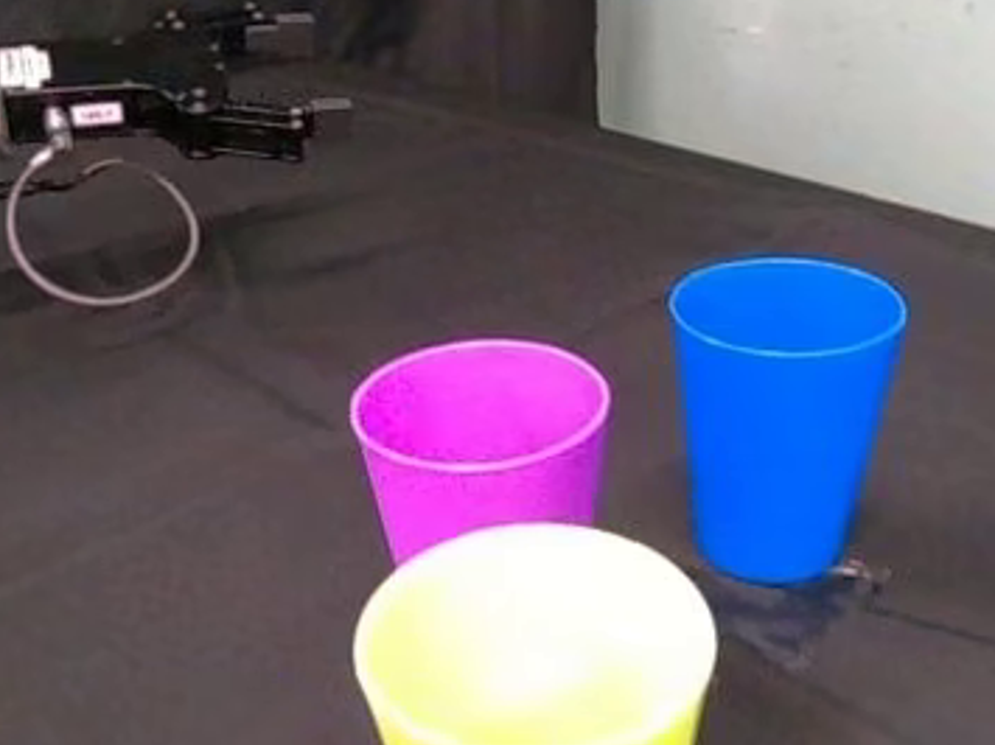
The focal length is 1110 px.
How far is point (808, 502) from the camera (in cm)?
31.0
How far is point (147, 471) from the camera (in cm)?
41.2
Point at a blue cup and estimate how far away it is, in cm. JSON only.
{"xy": [783, 483], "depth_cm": 30.5}
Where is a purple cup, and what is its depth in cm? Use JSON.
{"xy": [477, 432], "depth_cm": 30.9}
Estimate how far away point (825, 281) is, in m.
0.33
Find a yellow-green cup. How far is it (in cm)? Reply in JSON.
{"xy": [533, 656], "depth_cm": 21.8}
